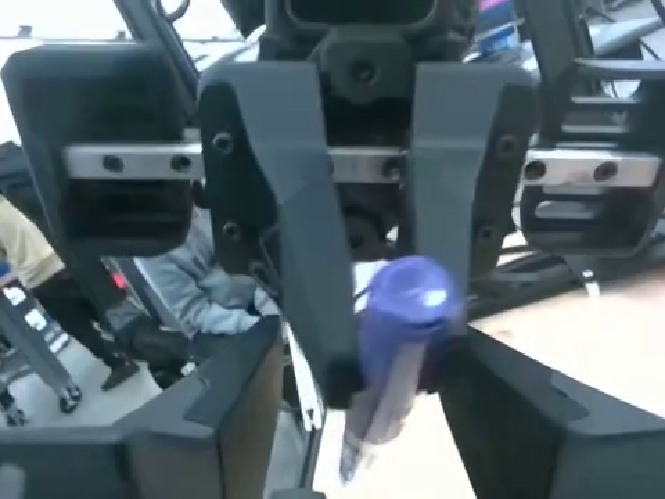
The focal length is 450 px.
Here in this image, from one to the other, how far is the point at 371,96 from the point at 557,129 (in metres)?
0.06

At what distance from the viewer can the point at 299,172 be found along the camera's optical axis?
0.306 ft

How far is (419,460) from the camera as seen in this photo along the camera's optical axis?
1.291 ft

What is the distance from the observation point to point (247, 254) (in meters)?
0.13

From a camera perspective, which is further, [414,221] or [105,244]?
[105,244]

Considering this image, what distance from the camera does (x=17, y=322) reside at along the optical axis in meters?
3.09

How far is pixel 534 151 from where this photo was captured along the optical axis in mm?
134

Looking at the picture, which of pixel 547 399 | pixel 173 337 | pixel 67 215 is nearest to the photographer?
pixel 547 399

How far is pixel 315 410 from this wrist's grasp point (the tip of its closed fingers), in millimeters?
418

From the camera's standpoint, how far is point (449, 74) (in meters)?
0.11

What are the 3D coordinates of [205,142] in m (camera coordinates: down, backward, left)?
(-0.027, -0.112, 0.032)

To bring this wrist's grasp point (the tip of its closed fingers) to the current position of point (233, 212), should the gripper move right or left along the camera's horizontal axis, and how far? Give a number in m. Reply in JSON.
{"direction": "left", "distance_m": 0.033}

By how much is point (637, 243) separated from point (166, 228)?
0.494ft

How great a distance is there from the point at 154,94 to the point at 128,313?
0.57m

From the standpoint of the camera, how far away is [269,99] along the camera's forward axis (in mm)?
104

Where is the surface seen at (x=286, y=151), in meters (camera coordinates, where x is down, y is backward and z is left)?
(-0.021, -0.098, 0.010)

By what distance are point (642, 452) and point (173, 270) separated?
4.541 feet

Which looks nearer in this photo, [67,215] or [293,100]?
[293,100]

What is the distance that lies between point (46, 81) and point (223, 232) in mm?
61

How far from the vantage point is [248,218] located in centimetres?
12.4

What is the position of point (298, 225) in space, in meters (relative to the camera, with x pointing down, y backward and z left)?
(-0.004, -0.083, 0.006)

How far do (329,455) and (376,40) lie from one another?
0.41 meters

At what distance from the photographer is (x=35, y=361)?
3061mm

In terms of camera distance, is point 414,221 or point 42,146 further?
point 42,146

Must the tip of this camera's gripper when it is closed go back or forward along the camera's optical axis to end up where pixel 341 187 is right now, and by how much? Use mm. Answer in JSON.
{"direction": "forward", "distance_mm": 32}

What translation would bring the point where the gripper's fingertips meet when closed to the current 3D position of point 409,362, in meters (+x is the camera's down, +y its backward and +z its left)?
(-0.001, 0.038, -0.006)

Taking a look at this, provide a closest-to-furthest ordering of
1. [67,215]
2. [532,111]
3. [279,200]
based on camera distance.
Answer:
[279,200], [532,111], [67,215]
